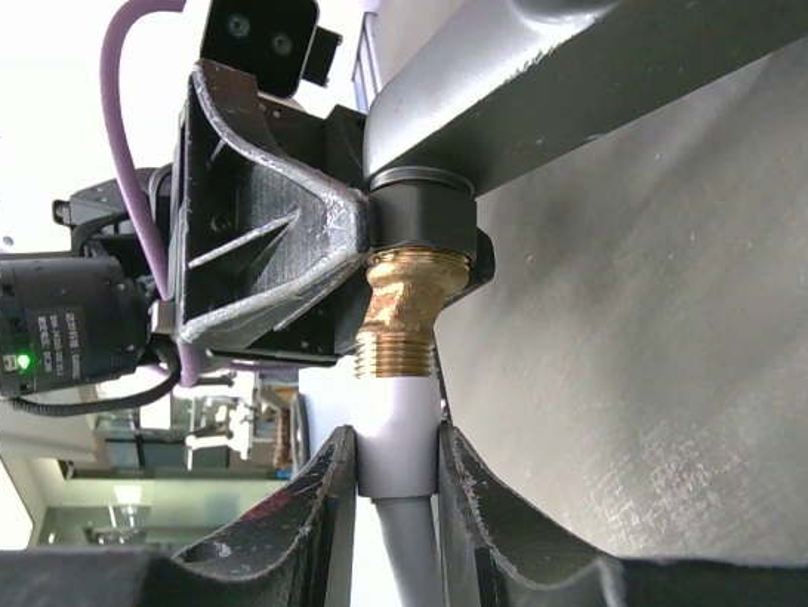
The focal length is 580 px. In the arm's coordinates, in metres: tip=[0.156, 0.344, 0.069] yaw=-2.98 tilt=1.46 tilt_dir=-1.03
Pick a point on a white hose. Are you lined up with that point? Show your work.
White hose: at (412, 585)
Spot straight below the gripper: (601, 450)
Error right in the image: about 0.009 m, after correcting for the viewing angle (in raw pixels, the point is left of the landing spot)
Error up in the image: about -0.035 m
Image right, in the arm's axes = (cos(yaw), sin(yaw)) = (cos(-2.98), sin(-2.98)) = (-0.987, -0.161)
Image up, in the arm's axes = (-sin(yaw), cos(yaw)) = (0.161, -0.987)
Move = error right * image right + error up * image up = 0.009 * (-0.987, -0.161) + (-0.035) * (0.161, -0.987) = (-0.015, 0.033) m
Target = tip + move = (0.156, 0.344) + (-0.015, 0.033) = (0.141, 0.377) m
Distance to move = sqrt((-0.015)^2 + 0.033^2) = 0.036 m
Lined up (within 0.02 m)? 0.036 >= 0.02, so no
